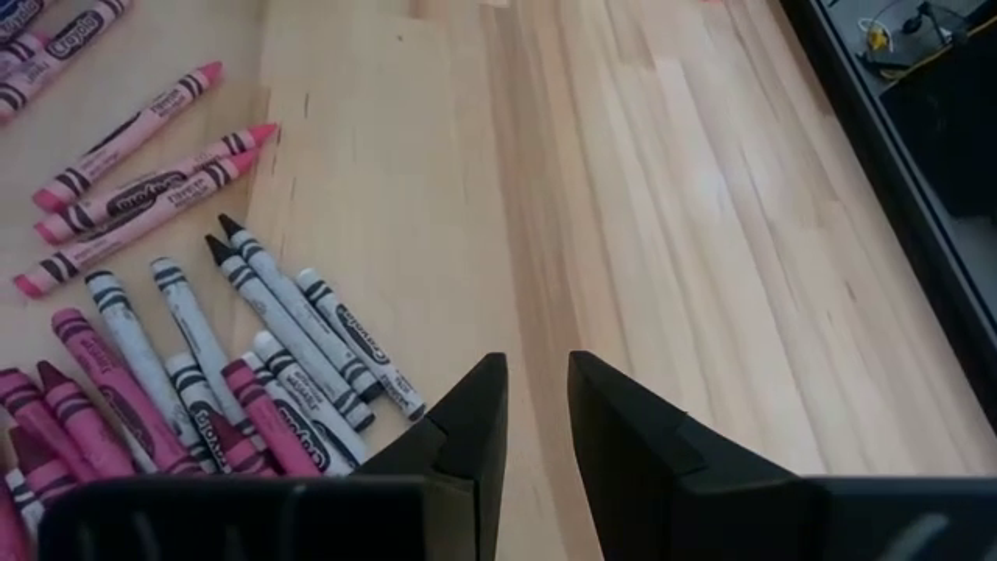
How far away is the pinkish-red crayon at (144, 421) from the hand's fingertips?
0.126 m
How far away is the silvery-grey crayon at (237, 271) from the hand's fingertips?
0.130 m
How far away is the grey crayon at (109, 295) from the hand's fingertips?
0.151 m
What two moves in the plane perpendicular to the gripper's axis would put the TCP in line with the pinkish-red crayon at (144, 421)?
left 0.117 m; down 0.036 m
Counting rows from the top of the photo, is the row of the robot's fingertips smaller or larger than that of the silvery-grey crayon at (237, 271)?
larger
